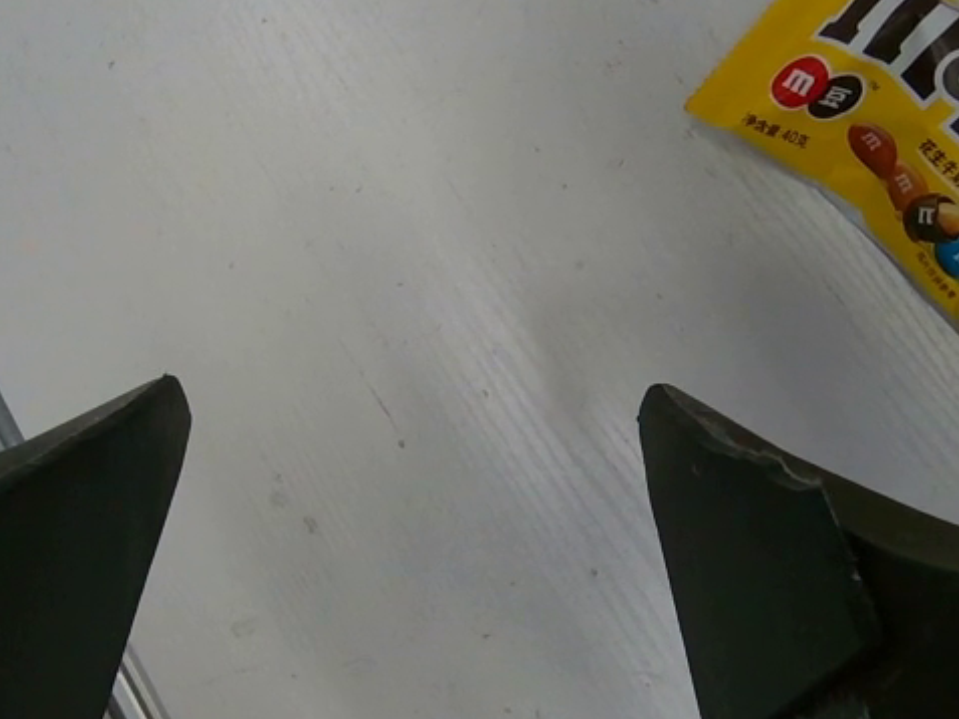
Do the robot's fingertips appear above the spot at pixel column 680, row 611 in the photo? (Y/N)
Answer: Y
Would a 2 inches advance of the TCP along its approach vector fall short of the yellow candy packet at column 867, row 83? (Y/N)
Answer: Y
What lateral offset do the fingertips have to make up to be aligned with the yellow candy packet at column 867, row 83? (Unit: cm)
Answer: 10.4 centimetres right
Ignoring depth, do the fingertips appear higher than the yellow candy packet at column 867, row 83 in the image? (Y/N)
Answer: N
